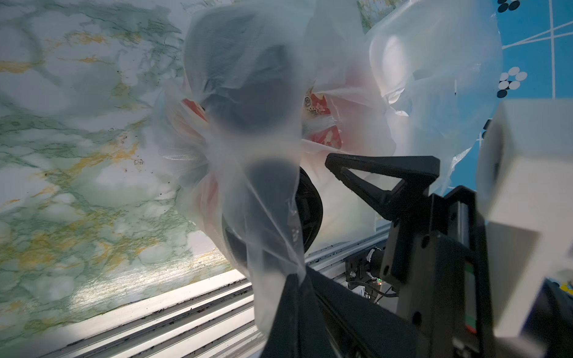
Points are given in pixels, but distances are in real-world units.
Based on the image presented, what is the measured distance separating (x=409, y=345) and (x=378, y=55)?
0.938 feet

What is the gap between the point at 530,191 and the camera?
0.188ft

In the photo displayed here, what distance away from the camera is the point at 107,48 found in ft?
0.777

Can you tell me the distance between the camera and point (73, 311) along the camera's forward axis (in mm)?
230

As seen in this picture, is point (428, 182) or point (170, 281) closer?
point (428, 182)

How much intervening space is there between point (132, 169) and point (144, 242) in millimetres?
85

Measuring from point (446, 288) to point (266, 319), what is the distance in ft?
0.305

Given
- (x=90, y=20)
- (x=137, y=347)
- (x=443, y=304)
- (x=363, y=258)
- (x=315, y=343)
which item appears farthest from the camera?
(x=363, y=258)

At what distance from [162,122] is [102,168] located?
0.080 metres

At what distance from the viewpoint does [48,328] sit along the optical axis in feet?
0.723

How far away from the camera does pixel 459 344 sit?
0.281 feet

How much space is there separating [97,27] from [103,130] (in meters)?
0.108

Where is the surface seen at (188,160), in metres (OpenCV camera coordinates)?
(-0.132, -0.025, 0.279)

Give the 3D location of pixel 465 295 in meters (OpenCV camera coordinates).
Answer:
(0.084, 0.051, 0.096)

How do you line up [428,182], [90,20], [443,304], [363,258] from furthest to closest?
[363,258] > [90,20] > [428,182] > [443,304]

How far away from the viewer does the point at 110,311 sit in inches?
9.75

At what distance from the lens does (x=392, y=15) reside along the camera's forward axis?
24.6cm

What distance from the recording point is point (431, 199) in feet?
0.475

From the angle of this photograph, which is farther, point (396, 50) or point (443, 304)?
point (396, 50)

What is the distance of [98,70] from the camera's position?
0.233 metres

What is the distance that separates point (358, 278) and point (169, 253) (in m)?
0.418

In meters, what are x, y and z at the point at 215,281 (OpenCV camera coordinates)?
(-0.106, 0.143, 0.317)

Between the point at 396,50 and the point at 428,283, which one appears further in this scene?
the point at 396,50
